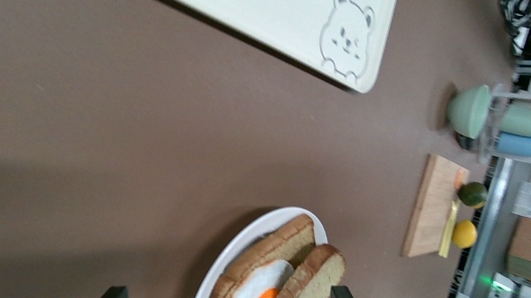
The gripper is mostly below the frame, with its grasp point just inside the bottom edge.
From the jaws, how far left or right is the cream bear-print tray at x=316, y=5? Reply in plain English.
Answer:
The left/right gap between the gripper fingers and the cream bear-print tray measures 3.1 in right.
Give me the fingertip distance to the egg. Reply in plain English.
Answer:
Distance from the claw tips to the egg is estimated at 7.9 in.
End effector frame, image vertical: up or down toward the cream bear-print tray? Reply in plain English.
Answer:
The gripper, to aim squarely at the cream bear-print tray, must move in the image up.
Tell me the distance from the camera to the cream bear-print tray. Reply in plain English.
Answer:
The distance between the lens and the cream bear-print tray is 14.5 in.
